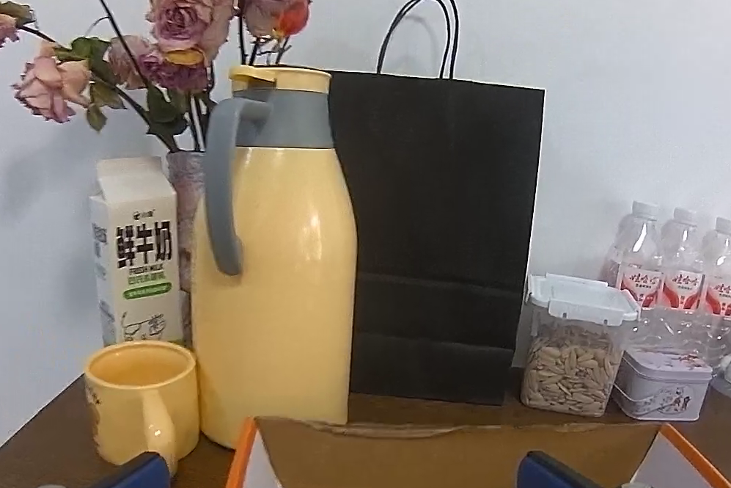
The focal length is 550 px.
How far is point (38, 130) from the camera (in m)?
0.639
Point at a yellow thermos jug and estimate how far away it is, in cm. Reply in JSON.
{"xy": [276, 227], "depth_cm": 39.3}
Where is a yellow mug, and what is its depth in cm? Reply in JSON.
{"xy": [134, 399], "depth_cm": 38.7}
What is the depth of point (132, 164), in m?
0.496
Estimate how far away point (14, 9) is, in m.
0.425
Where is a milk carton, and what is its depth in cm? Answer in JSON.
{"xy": [134, 207], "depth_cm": 47.7}
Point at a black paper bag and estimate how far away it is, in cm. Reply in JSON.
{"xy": [440, 161], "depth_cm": 50.5}
